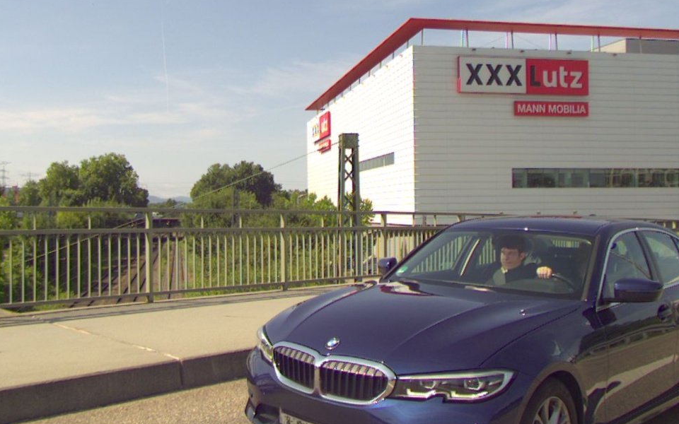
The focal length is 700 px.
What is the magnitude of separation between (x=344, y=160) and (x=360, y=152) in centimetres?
41

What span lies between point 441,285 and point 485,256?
1.43 metres

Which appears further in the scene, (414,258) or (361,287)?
(414,258)

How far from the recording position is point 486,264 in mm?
6220

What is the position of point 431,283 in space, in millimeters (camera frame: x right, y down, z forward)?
(580, 447, 4762)

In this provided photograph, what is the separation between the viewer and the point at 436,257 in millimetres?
5546

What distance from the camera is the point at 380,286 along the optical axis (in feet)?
15.3

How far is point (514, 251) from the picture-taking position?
17.4 ft

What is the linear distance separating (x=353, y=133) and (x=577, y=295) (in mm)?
11023

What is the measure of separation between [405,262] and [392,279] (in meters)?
0.66

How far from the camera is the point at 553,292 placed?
14.7 ft

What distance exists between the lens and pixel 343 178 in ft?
50.2

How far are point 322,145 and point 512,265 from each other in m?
10.2

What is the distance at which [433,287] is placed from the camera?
4541mm

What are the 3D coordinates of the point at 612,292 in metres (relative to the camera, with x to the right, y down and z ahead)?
(1.65, 0.48, 4.64)

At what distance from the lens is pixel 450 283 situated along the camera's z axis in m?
4.91

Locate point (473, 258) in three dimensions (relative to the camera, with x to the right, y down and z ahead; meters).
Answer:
(1.11, 0.38, 6.21)

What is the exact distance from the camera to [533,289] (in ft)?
15.1

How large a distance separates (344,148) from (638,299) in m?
10.9
